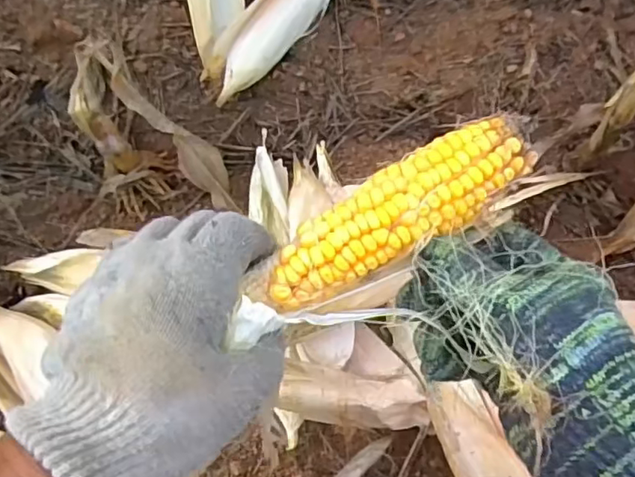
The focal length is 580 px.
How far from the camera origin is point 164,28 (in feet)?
2.90

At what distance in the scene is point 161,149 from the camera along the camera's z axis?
841mm

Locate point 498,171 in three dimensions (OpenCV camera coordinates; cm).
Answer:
(8.3, -3.0, 26.1)

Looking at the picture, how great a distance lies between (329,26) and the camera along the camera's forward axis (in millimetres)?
876

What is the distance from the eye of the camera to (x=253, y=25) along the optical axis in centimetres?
82.4

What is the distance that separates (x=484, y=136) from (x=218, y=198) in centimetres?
54.9

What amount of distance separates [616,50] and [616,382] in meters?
0.77

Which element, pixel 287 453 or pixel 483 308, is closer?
pixel 483 308

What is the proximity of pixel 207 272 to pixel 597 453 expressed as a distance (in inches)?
6.72

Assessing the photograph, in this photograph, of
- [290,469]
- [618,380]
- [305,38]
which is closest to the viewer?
[618,380]

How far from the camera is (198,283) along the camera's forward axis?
0.796 feet

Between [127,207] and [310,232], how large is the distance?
1.853ft

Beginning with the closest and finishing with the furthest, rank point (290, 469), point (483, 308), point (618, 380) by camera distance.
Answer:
point (618, 380) → point (483, 308) → point (290, 469)

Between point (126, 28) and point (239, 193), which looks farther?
point (126, 28)

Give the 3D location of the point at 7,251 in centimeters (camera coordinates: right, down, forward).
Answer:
(-41.8, 1.7, 79.0)

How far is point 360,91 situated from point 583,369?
682mm

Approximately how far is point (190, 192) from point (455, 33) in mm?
459

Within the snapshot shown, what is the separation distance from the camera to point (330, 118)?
2.654 feet

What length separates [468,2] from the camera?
2.946ft

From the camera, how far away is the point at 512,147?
0.26 m

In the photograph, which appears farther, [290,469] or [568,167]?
[568,167]

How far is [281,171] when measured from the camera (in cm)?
75.2

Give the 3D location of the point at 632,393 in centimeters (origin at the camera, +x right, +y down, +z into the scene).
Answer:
(12.2, 6.0, 22.1)
